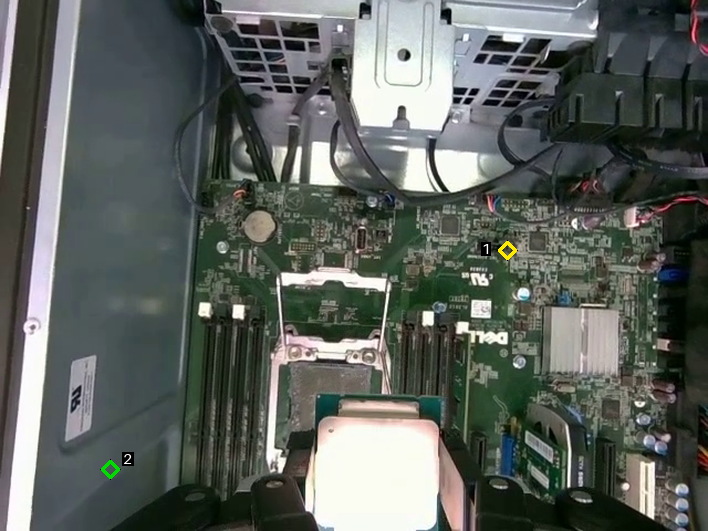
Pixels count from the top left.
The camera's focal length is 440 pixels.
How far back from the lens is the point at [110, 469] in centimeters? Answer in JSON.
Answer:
{"estimate_cm": 19}
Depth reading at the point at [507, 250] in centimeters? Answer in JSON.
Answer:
{"estimate_cm": 29}
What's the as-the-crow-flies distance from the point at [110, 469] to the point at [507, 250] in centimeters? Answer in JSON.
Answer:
{"estimate_cm": 25}
